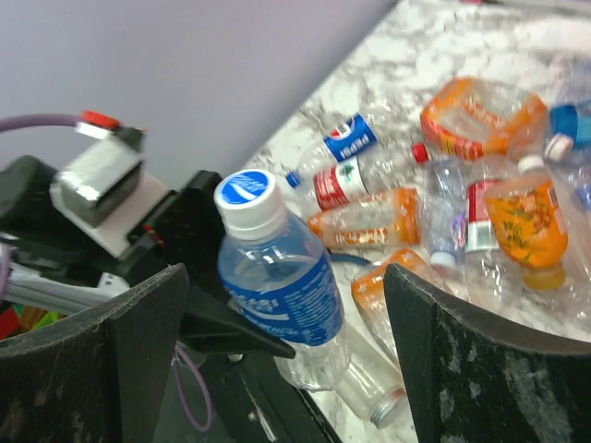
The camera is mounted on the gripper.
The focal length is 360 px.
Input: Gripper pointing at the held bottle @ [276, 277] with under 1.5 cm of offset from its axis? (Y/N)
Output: N
